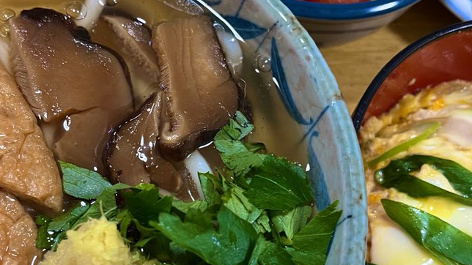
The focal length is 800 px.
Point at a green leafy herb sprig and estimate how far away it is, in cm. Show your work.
Pixel: (217, 241)
Opposite edges: (40, 218), (322, 260)
Size in pixels = √((322 − 40)² + (260 − 218)²) = 285 px
Actual size ≈ 8.2 cm
Distance from the camera = focal length × actual size / size in pixels = 800 × 8.2 / 285 = 23.0 cm
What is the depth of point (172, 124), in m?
0.260
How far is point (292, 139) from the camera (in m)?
0.262
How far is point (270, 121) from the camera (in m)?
0.271
